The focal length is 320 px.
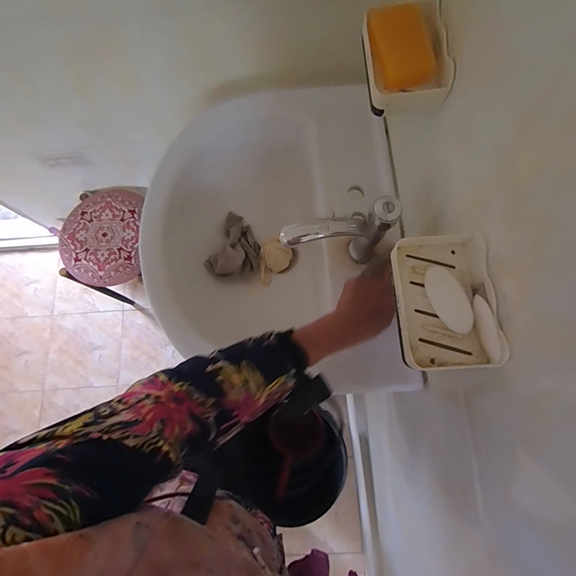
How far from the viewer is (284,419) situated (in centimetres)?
97.2

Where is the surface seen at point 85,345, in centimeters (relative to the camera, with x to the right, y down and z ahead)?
(-83.8, 23.8, 131.4)

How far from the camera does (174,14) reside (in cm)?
52.5

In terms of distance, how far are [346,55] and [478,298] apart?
53.1 cm

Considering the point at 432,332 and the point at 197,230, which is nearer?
the point at 432,332

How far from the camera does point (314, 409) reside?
0.95 metres

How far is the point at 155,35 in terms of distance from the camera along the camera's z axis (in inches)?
22.19

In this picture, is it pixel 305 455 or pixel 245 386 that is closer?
pixel 245 386

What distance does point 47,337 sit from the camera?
51.57 inches

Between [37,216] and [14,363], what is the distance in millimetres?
632

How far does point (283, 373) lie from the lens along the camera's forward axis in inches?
13.71

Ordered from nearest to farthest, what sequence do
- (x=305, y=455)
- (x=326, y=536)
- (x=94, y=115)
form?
(x=94, y=115) → (x=305, y=455) → (x=326, y=536)

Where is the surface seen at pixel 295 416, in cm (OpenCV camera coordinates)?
(2.3, 38.8, 96.3)

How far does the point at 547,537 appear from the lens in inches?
14.19

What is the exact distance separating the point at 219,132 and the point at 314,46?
23.0 cm

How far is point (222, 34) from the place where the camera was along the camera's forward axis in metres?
0.56

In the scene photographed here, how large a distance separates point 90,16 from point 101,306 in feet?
3.54

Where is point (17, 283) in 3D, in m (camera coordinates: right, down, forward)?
(-1.170, -0.018, 1.378)

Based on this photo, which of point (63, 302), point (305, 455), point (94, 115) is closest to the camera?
point (94, 115)

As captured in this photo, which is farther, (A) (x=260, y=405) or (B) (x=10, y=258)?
(B) (x=10, y=258)

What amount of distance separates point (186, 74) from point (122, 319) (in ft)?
3.33

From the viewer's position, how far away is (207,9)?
1.713 feet

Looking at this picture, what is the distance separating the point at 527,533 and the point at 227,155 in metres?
0.73
